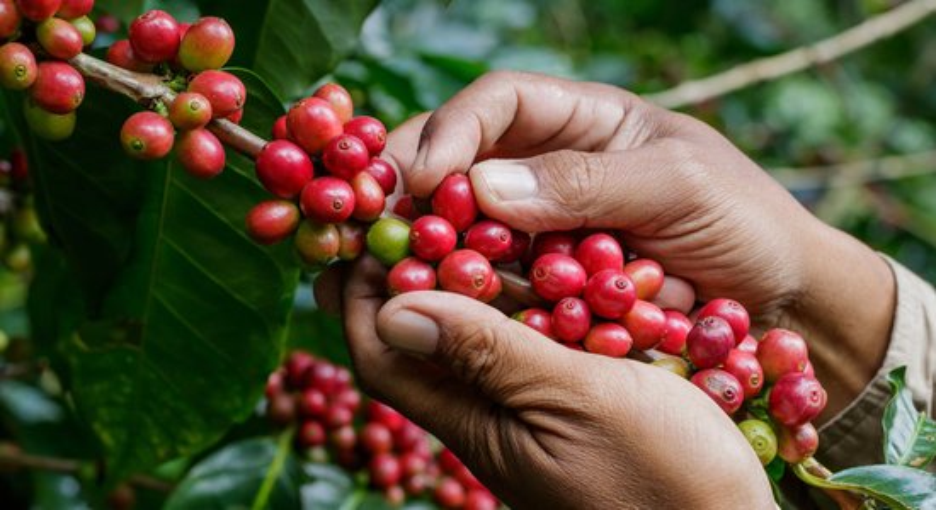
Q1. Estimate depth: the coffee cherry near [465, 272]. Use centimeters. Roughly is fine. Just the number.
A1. 38

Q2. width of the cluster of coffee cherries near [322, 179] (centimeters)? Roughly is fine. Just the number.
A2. 5

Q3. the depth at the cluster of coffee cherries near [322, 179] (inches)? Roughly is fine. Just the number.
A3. 15

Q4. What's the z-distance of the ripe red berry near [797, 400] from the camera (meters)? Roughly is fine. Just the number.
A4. 0.37

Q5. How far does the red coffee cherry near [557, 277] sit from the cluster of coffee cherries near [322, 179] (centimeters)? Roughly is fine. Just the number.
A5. 7

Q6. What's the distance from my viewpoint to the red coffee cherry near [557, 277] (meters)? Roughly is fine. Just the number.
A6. 0.38

